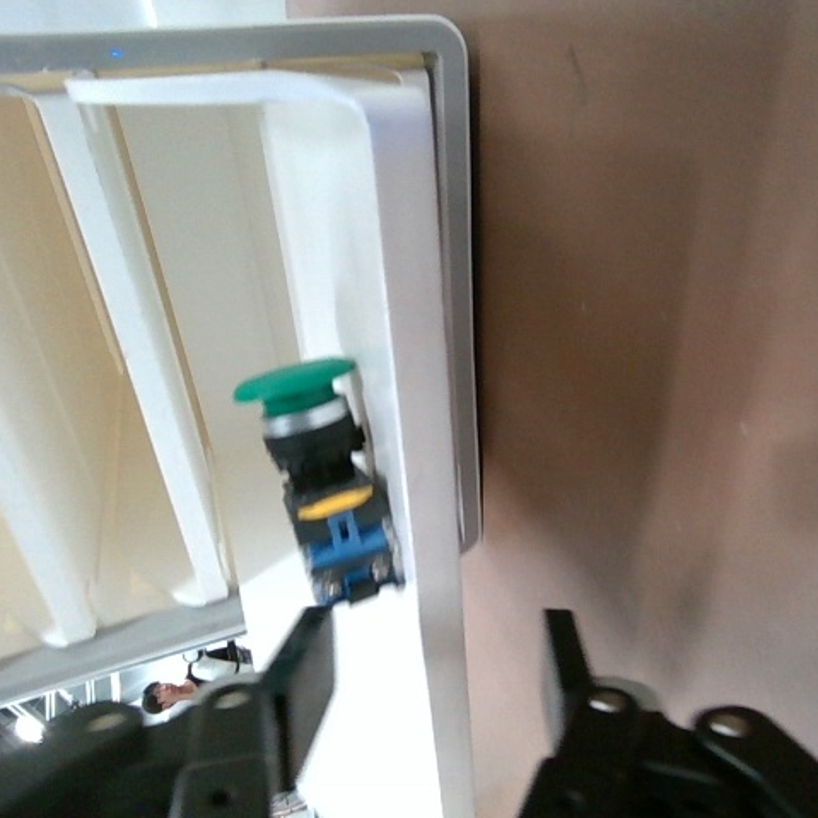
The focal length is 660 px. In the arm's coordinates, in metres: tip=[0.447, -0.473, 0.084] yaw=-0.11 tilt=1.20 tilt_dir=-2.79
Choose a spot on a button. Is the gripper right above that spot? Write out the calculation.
Button: at (320, 485)
Spot straight below the gripper: (719, 561)
Error right in the image ≈ -0.070 m
Error up in the image ≈ 0.012 m
Image right, in the arm's axes = (cos(yaw), sin(yaw)) = (cos(-0.11), sin(-0.11)) = (0.994, -0.110)
Image up, in the arm's axes = (-sin(yaw), cos(yaw)) = (0.110, 0.994)
Move = error right × image right + error up × image up = -0.070 × (0.994, -0.110) + 0.012 × (0.110, 0.994) = (-0.068, 0.020) m
New position = tip + move = (0.447, -0.473) + (-0.068, 0.020) = (0.379, -0.453) m
Distance to move = √((-0.068)² + 0.020²) = 0.071 m
Lined up (within 0.02 m)? 0.071 ≥ 0.02, so no
